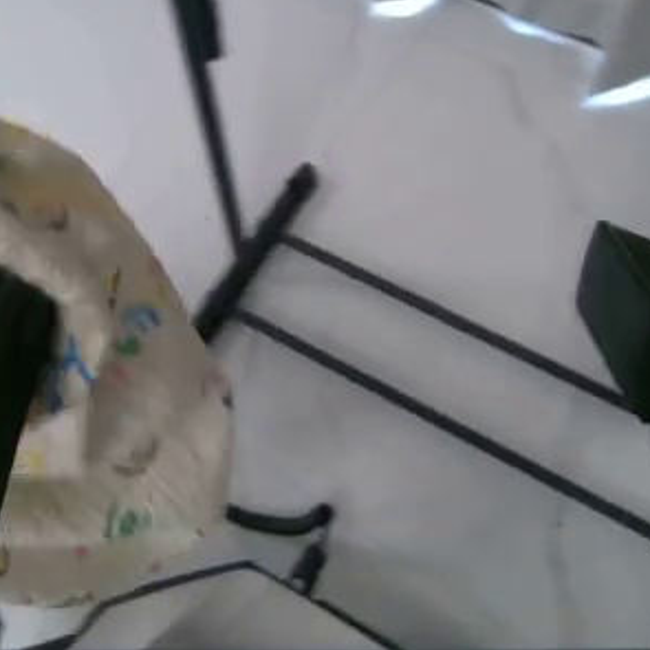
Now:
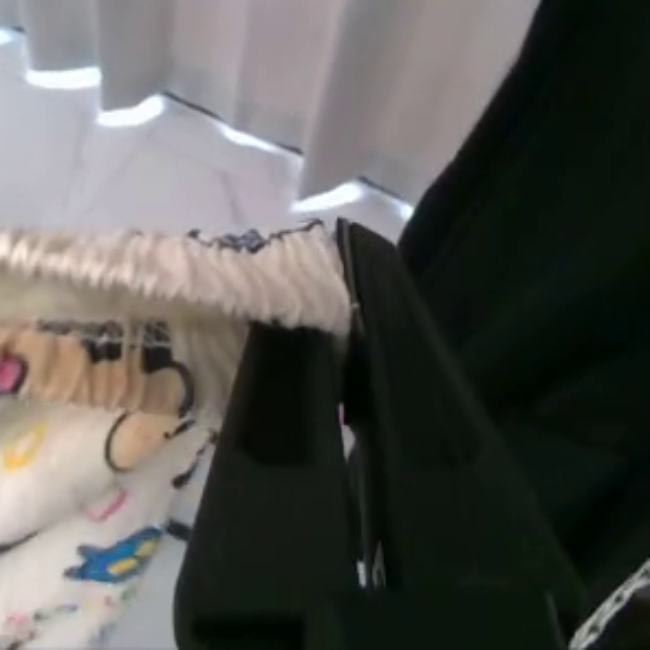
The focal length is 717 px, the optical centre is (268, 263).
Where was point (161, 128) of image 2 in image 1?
[436, 20]
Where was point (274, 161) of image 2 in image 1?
[563, 54]
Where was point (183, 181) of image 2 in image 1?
[463, 76]
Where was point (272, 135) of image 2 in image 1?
[562, 25]
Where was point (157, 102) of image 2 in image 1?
out of view
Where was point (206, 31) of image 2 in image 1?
out of view
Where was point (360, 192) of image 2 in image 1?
out of view
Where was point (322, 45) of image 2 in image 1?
out of view
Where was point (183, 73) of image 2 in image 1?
out of view
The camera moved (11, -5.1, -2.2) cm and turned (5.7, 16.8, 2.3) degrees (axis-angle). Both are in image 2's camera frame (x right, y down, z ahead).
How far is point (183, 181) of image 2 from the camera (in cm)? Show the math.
Match in image 1: (463, 76)
Lens distortion: small
Without the rotation = (463, 76) rotated by (-5.7, -16.8, -2.3) degrees = (241, 153)
Shift in x = 241 − 183 = 58 px
Pixels from centre = 241 − 268 = -27 px
Depth = (focal length × move right − pixels from centre × move ahead) ÷ shift = (717 × 11 − (-27) × (-2.2)) ÷ 58 = (7887 − 59.4) ÷ 58 = 7827.6 ÷ 58 = 135.0 cm
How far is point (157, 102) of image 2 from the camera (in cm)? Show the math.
Match in image 1: out of view, so can't triangulate
Depth by eye ≈ 143.1 cm
